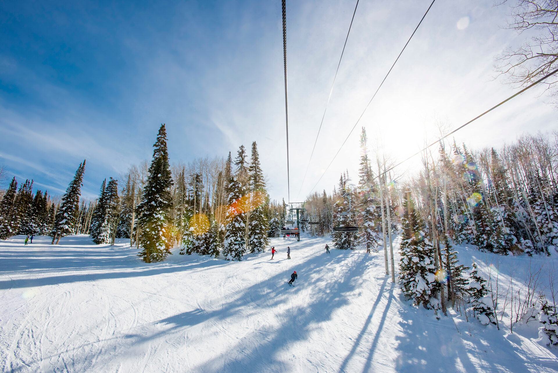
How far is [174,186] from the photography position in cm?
3334

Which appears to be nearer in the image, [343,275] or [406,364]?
[406,364]

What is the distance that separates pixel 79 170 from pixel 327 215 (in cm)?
6264

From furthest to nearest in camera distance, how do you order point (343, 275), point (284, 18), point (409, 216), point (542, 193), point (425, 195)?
point (542, 193) → point (343, 275) → point (409, 216) → point (425, 195) → point (284, 18)

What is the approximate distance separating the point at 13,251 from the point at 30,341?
27.3m

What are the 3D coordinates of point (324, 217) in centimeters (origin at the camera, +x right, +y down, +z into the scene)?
(1589, 1088, 6856)

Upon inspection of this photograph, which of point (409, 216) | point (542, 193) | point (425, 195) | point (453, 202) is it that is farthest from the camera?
point (453, 202)

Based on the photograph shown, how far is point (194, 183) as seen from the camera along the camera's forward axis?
93.6 feet

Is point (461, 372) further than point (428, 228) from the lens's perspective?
No

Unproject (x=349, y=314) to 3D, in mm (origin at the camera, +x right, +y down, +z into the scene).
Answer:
(3665, 6601, 10102)

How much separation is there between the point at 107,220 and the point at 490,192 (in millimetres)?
65201

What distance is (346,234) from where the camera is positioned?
28859mm

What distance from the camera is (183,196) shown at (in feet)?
104

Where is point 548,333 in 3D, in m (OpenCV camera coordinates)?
(9.88, 5.38, 7.15)

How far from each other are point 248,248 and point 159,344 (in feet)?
65.3

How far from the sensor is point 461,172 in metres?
32.3

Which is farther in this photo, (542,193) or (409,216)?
(542,193)

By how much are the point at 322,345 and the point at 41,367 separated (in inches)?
332

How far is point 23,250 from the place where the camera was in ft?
75.3

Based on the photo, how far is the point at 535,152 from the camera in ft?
80.7

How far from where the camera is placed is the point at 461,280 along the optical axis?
403 inches

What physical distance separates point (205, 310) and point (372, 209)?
79.2 ft

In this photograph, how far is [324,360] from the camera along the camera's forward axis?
21.3 ft
